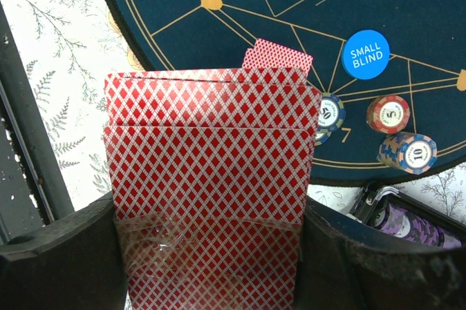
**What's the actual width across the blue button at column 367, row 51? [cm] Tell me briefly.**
The width of the blue button at column 367, row 51 is 5.2 centimetres.

